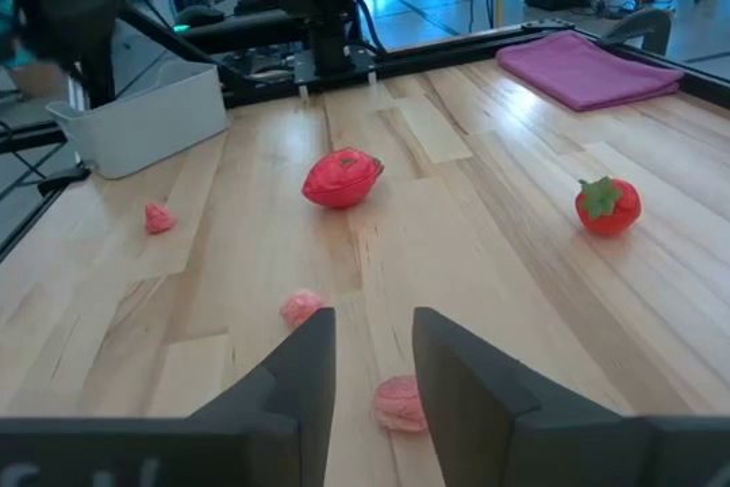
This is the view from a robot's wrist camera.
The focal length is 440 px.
The forward distance from the fingertips along the gripper's axis to the red strawberry at pixel 607,198 is 185 mm.
With the gripper as reference, the red strawberry at pixel 607,198 sits to the right.
